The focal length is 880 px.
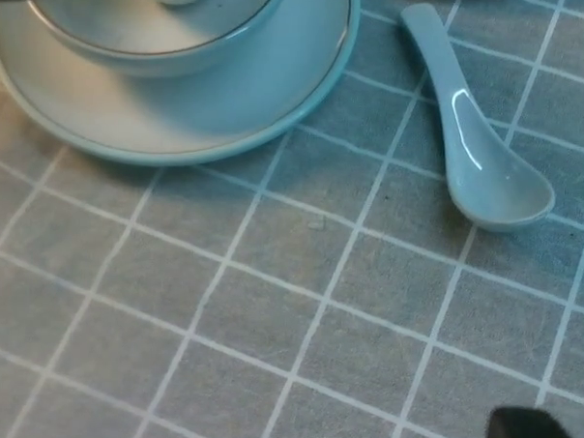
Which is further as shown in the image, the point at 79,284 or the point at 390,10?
the point at 390,10

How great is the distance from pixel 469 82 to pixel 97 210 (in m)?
0.191

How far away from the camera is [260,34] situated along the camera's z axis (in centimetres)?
43.7

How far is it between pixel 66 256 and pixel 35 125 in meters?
0.074

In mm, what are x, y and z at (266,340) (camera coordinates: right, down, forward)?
(-11, 52, 375)

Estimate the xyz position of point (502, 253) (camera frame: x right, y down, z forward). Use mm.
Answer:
(94, 16, 393)

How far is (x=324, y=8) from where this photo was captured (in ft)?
1.439

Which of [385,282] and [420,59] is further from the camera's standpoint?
[420,59]

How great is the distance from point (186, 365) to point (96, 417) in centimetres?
4.2

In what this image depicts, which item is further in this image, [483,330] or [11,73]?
[11,73]

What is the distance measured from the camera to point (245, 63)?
430mm

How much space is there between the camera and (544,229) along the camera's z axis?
0.399 m

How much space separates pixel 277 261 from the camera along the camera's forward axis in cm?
39.2

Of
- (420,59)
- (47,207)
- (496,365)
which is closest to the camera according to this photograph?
(496,365)

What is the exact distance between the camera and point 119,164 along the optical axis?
1.367ft

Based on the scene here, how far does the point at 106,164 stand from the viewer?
1.368 ft

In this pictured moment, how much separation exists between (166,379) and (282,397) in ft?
0.163

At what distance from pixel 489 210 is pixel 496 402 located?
0.280 ft

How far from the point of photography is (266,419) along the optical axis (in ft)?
1.176

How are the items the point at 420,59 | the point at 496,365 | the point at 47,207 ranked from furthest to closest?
1. the point at 420,59
2. the point at 47,207
3. the point at 496,365

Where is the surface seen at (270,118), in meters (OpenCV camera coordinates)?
(-0.010, -0.047, 0.407)

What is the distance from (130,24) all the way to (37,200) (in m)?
0.092

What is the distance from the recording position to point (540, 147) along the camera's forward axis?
0.419 meters
